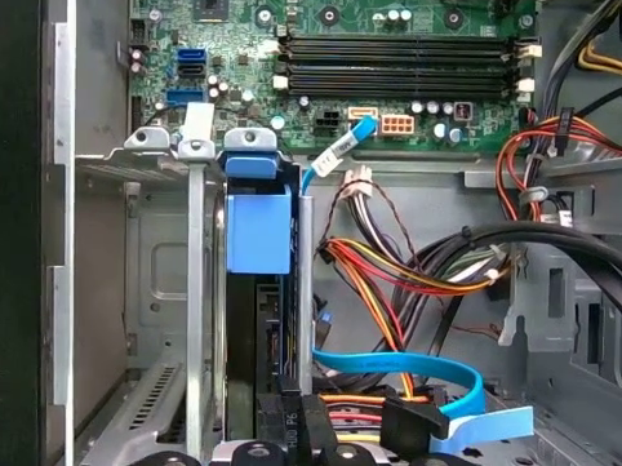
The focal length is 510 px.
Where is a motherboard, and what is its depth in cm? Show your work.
Location: (305, 18)
Opposite edges: (132, 28), (534, 28)
Span in pixels = 534 - 132 = 402 px
Physical span: about 24.1 cm
Depth = focal length * physical span / span in pixels = 510 * 24.1 / 402 = 30.6 cm
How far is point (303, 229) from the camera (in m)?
0.179
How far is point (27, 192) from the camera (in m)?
0.154
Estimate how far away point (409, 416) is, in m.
0.124
